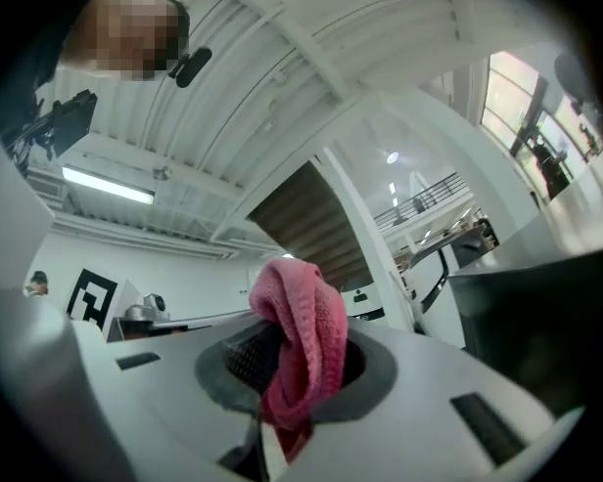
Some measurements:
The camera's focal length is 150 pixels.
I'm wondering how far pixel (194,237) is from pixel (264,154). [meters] 2.10 metres.
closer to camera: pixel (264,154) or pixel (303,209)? Pixel (264,154).
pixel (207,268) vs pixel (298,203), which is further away Pixel (207,268).
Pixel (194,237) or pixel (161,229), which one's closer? Pixel (161,229).
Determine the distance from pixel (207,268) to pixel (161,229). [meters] 1.15 metres.
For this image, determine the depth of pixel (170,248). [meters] 2.08 metres.
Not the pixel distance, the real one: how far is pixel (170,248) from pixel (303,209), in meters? 2.42 metres.
